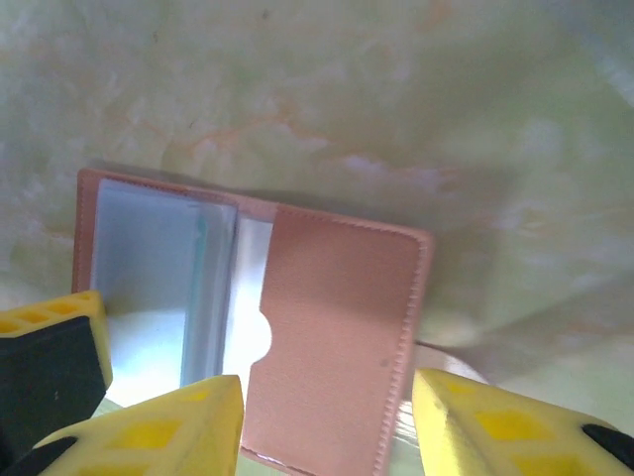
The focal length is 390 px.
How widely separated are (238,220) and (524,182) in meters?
0.104

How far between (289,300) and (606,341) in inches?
4.28

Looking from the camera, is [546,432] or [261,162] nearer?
[546,432]

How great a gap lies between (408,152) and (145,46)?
0.126 metres

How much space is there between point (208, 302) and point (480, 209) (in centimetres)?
11.0

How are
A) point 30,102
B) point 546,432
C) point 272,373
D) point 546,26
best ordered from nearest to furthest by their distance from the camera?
point 546,432 < point 546,26 < point 272,373 < point 30,102

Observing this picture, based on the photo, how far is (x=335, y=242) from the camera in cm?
14.7

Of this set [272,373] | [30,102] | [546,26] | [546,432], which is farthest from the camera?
[30,102]

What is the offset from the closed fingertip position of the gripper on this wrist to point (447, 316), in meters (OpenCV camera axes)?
(0.044, -0.008, 0.045)

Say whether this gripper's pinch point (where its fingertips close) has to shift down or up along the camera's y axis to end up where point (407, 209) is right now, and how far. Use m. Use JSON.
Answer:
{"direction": "up", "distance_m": 0.047}

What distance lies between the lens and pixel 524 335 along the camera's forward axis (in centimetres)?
13.1

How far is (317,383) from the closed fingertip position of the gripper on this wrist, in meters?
0.063

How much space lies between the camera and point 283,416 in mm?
160

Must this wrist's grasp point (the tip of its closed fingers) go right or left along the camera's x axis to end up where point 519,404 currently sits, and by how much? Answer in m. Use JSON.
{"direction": "right", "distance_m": 0.036}

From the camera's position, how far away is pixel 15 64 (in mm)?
193

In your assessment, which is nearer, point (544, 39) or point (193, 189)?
point (544, 39)

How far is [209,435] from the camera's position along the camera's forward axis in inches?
2.73

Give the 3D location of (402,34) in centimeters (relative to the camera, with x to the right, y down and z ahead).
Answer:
(2.9, -7.3, 13.6)

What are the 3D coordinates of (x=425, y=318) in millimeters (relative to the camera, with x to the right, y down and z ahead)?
(38, 29, 140)

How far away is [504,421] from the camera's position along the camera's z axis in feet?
0.232

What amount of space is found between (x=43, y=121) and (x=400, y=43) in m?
0.176

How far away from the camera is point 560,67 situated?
0.122 meters

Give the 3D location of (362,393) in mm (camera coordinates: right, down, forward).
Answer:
(16, 59, 147)

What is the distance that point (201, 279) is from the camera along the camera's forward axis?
15.7 cm

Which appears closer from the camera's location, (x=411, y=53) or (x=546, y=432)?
(x=546, y=432)

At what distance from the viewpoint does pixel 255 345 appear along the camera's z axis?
155 millimetres

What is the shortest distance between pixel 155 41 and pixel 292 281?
0.398 feet
